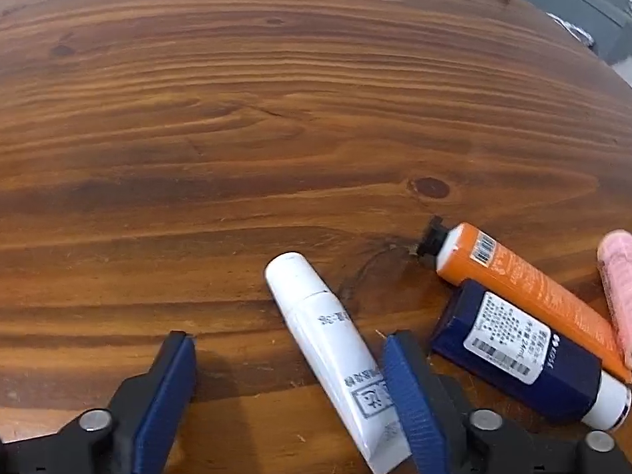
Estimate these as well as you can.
**Where is the orange tube at pixel (527,283) relative to the white tube at pixel (334,356) in the image, left or right?
Options: right | left**
right

**in the frame, does the white cap at pixel (609,402) sit left or right of the white tube at pixel (334,356)?
Options: right | left**
right

**To reach the orange tube at pixel (527,283) in this image, which way should the white tube at pixel (334,356) go vertically?
Options: down | up**
up

**Up or down: where is the orange tube at pixel (527,283) in the image relative to the white cap at pixel (609,402)?
Options: up | down**
up

**From this view, does the white tube at pixel (334,356) appear wider than 0.8 centimetres?
Options: Yes | No**
Yes

